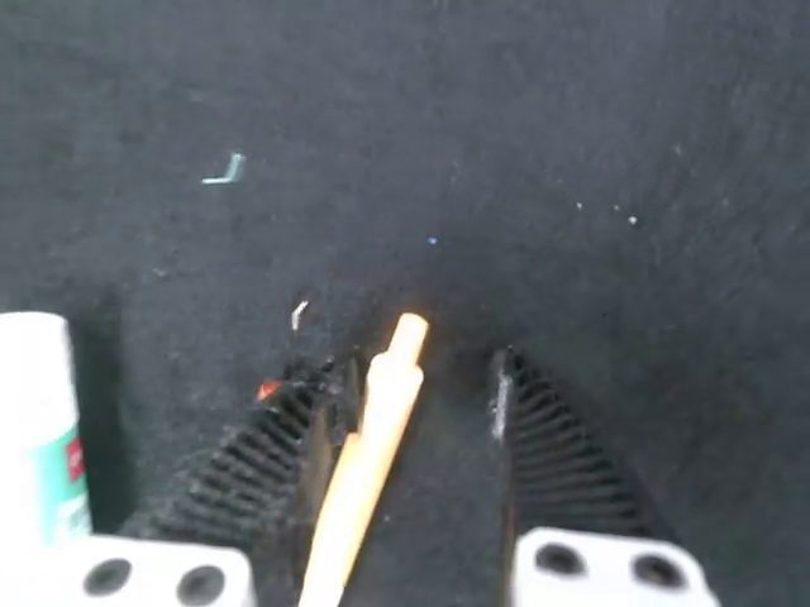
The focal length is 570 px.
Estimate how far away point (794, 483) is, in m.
0.129
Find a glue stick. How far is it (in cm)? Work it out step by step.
Pixel: (43, 496)
Opposite edges: (45, 314), (45, 545)
Size in the image = 545 - 314 = 231 px
True size: about 4.9 cm
Distance from the camera = focal length * true size / size in the image = 570 * 4.9 / 231 = 12.1 cm
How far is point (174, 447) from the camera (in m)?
0.127
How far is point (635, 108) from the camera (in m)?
0.107
